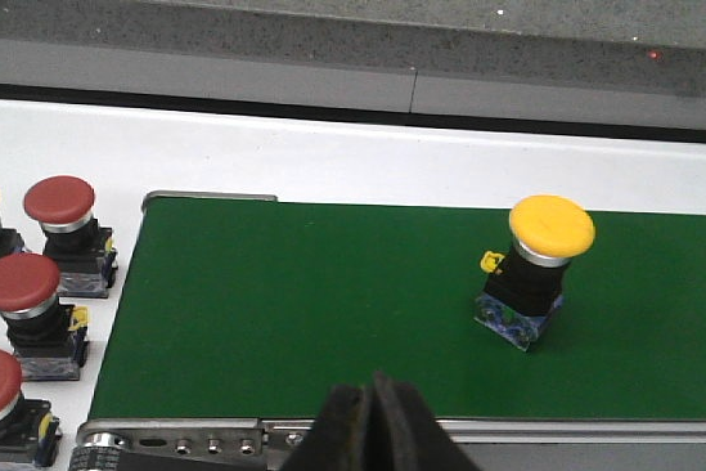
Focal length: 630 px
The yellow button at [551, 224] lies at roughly 283 mm from the camera.
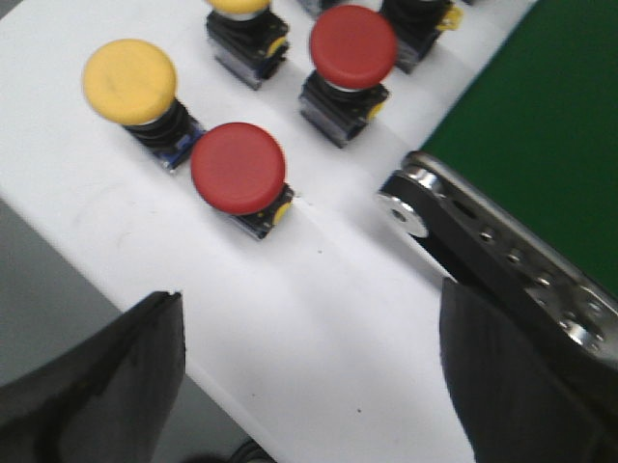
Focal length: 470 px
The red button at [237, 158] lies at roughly 190 mm from the camera.
